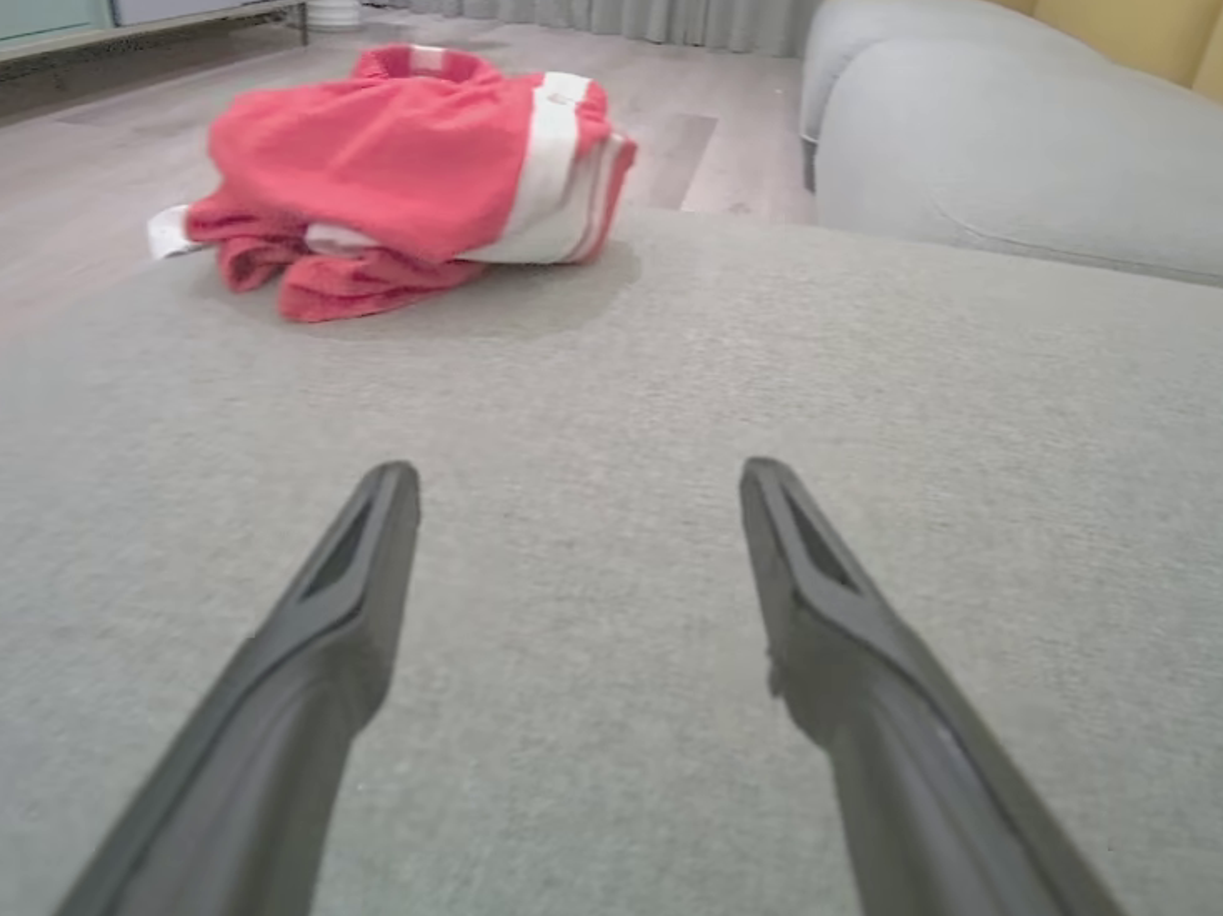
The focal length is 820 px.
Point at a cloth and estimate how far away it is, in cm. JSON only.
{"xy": [422, 170], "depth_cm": 32.4}
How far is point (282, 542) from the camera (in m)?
0.232
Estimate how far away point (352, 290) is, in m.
0.330
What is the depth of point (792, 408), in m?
0.289
